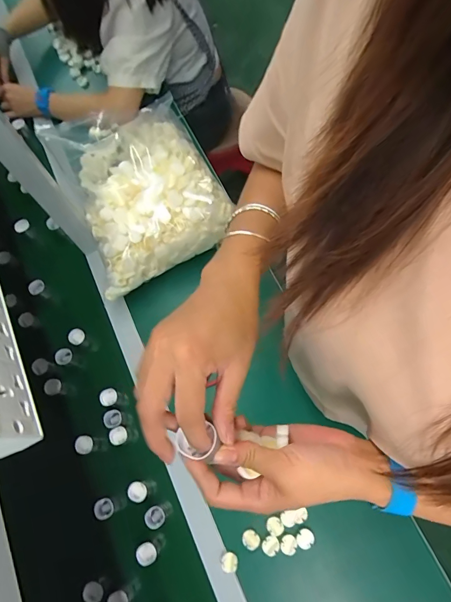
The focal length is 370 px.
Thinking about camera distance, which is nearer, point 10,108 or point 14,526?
point 14,526

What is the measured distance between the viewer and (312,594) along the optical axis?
1.805 feet

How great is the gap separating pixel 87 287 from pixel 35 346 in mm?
191

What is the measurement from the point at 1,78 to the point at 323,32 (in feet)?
3.37

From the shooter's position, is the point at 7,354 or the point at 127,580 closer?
the point at 7,354

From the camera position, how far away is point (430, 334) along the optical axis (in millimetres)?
182

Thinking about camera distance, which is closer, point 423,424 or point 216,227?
point 423,424

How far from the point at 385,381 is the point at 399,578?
561mm

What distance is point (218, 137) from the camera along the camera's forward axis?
1.20m

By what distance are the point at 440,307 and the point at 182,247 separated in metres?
0.57

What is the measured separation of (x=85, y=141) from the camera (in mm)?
904

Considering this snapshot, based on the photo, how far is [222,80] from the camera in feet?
3.58

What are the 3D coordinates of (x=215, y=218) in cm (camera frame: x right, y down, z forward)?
(-1.8, -15.3, 69.5)

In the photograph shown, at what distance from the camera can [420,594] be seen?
21.46 inches

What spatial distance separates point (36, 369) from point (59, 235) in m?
0.33

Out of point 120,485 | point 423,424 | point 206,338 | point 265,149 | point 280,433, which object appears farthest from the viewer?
point 120,485

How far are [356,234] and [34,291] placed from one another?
730 millimetres

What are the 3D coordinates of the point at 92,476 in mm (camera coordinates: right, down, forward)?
(-241, 318, 659)

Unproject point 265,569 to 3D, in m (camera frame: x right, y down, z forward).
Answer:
(0.064, 0.431, 0.565)

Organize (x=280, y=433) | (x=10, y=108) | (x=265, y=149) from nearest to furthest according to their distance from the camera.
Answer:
(x=280, y=433) → (x=265, y=149) → (x=10, y=108)

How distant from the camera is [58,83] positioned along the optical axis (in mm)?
976

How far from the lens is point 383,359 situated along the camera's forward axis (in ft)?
0.68

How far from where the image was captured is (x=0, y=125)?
0.53 metres
